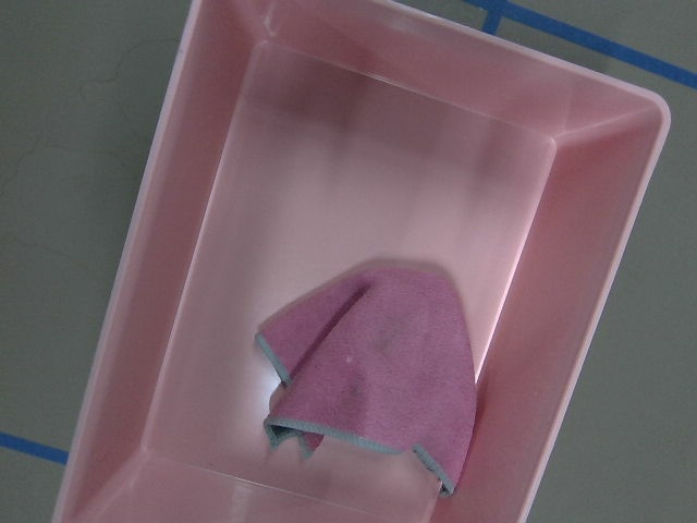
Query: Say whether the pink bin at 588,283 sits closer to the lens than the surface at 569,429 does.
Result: Yes.
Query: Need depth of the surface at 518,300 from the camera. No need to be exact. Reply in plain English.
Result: About 35cm.
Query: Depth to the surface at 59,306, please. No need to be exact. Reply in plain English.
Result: Approximately 35cm.
